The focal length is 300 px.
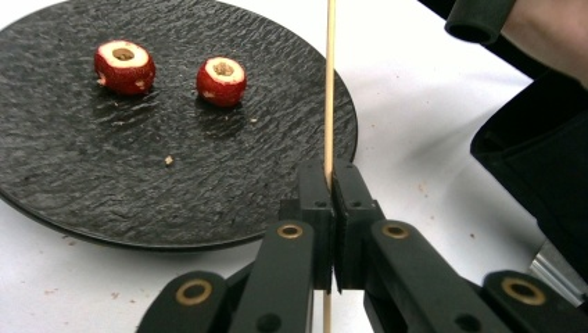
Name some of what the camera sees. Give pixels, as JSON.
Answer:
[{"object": "thin wooden skewer", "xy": [329, 83]}]

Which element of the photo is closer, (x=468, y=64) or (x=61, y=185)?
(x=61, y=185)

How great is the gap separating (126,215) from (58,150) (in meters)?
0.049

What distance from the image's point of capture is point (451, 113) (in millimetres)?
281

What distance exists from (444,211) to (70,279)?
21.0 cm

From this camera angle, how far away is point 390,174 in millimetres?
210

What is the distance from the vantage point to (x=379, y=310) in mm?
70

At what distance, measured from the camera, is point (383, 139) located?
0.231m

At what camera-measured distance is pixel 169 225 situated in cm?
12.9

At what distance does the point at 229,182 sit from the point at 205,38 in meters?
0.129

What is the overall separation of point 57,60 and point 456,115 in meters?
0.307

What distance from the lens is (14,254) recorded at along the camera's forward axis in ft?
0.405

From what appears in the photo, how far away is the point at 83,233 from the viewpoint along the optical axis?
113mm

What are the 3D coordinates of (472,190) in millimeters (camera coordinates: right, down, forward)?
(132, 18, 223)

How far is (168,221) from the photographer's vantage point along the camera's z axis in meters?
0.130

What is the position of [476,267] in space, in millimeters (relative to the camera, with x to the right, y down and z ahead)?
(111, 61, 182)

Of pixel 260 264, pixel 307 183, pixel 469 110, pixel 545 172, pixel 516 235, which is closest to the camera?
pixel 260 264

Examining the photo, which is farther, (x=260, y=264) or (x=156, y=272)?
(x=156, y=272)
